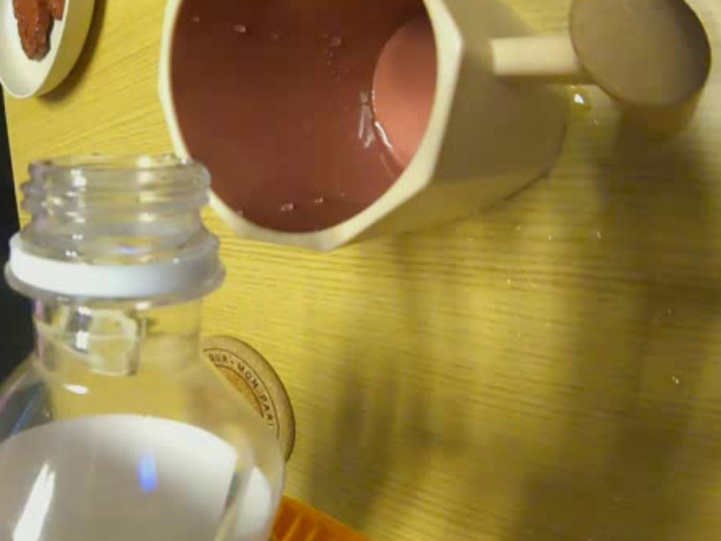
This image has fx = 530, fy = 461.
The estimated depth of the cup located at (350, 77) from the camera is 19.7cm.
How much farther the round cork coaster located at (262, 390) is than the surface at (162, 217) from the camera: 21.7cm.
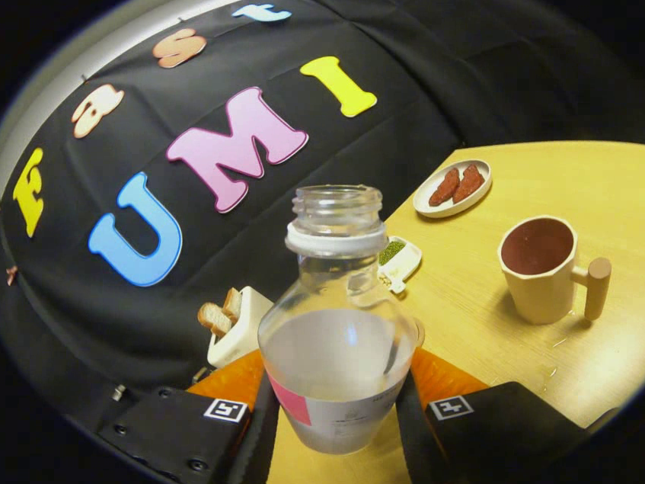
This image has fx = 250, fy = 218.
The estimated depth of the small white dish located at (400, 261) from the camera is 47.8cm.
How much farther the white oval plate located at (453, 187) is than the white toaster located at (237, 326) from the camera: 19.6cm.
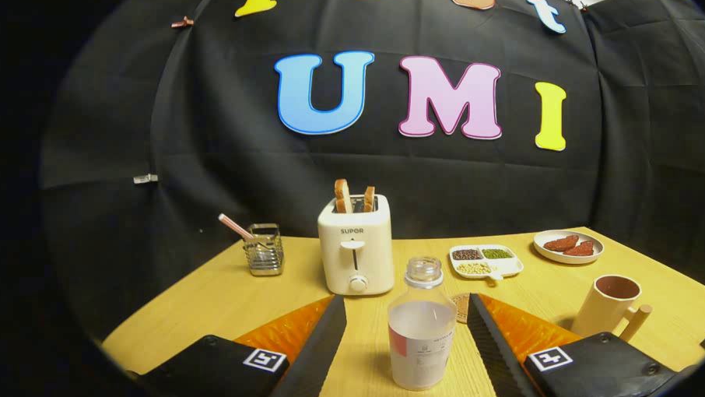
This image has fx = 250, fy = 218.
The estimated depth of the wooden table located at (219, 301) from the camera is 39.6cm.
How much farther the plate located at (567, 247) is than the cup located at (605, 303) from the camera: 29.3cm.
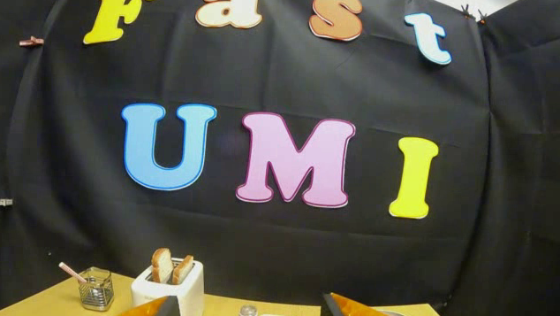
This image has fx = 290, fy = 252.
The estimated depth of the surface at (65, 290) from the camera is 57.8cm.
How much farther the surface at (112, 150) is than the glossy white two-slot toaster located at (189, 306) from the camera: 32.0cm.
